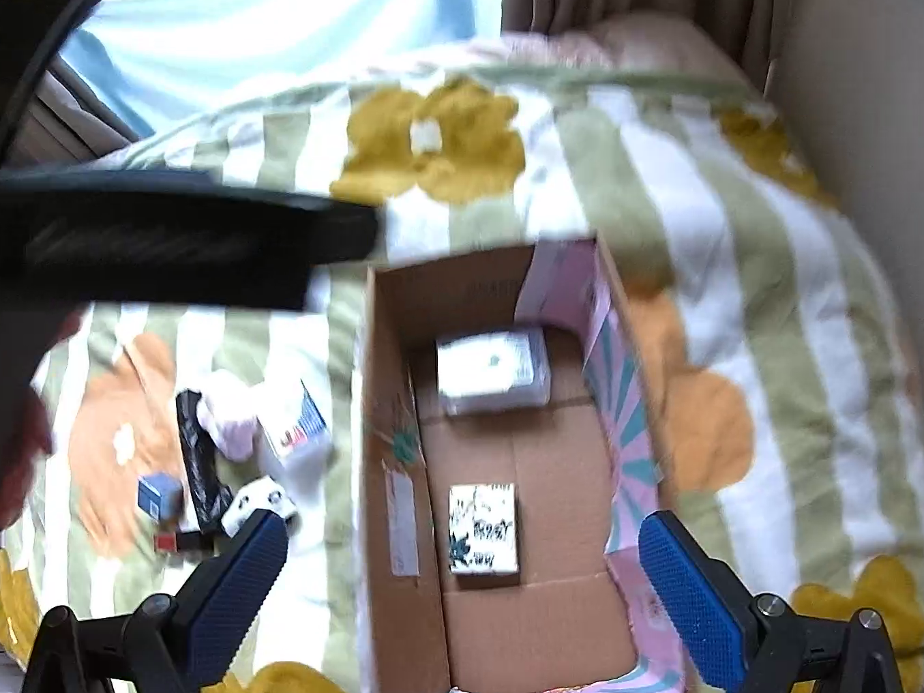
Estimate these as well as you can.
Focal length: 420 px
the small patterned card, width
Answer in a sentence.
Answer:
The estimated width of the small patterned card is 46 mm.
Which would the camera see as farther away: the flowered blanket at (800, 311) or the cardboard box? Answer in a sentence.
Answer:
As for the flowered blanket and the cardboard box, the farther away is the flowered blanket.
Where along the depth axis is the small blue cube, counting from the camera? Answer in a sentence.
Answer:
From the viewpoint of this photo, the small blue cube is 325 mm away.
